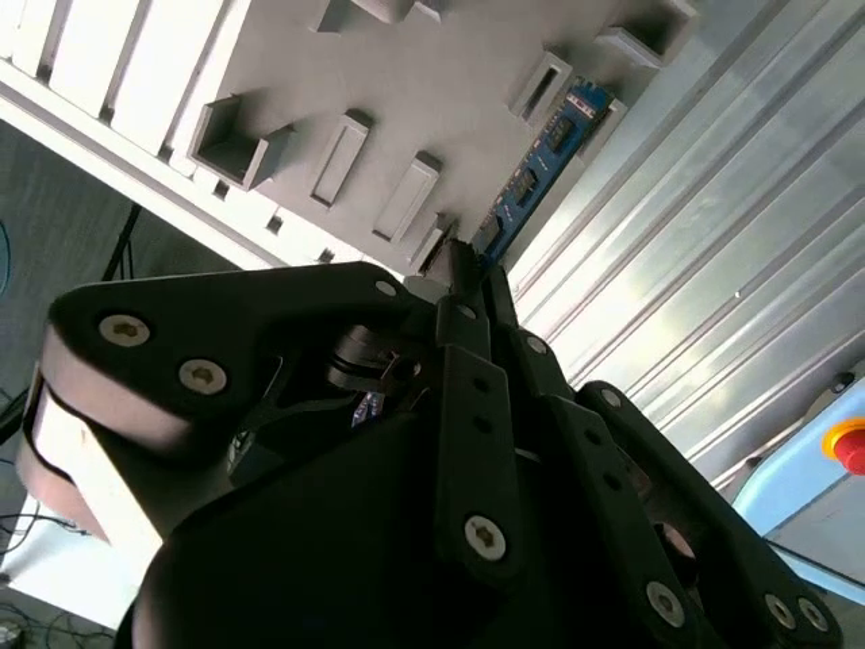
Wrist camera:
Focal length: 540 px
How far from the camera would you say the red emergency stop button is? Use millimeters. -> Approximately 344 millimetres
